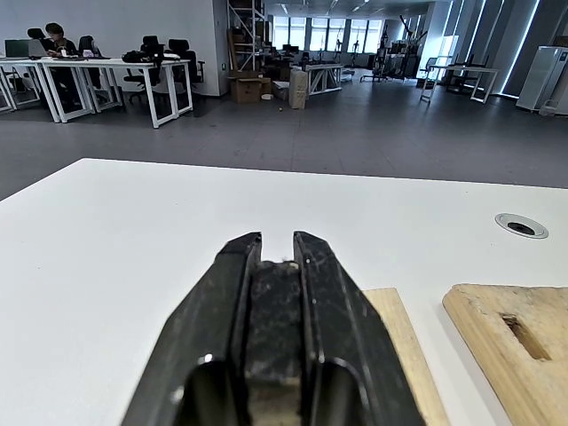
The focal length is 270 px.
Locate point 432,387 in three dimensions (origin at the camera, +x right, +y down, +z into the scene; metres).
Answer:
(0.077, 0.083, 0.141)

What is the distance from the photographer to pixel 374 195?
1.184ft

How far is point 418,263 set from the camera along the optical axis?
0.837 ft

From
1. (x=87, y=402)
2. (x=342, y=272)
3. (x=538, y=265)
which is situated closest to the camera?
(x=342, y=272)

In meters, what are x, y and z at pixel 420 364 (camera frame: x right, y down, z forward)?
(0.076, 0.076, 0.151)

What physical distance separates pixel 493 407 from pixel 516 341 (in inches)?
1.63

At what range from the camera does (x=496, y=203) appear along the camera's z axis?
355mm

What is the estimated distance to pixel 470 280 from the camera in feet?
0.79

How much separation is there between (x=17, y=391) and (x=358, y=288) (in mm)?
211

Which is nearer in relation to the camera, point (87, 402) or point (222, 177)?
point (87, 402)

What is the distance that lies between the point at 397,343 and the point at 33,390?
0.22m

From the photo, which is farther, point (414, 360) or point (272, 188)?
point (272, 188)

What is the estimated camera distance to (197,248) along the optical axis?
0.26 metres

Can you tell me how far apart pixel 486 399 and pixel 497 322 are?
47mm

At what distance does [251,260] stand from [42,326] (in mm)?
207

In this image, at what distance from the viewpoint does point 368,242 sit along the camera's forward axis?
277 mm

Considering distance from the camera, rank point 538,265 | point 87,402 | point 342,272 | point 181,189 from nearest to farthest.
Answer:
point 342,272 → point 87,402 → point 538,265 → point 181,189

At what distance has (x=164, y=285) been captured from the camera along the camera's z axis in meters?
0.22

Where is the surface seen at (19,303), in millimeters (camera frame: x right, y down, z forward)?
(-203, 58, 202)

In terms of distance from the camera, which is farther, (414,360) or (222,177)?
(222,177)

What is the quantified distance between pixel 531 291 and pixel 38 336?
1.145 feet

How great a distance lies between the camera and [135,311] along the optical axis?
0.657 feet

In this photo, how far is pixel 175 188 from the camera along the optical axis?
35.4 centimetres
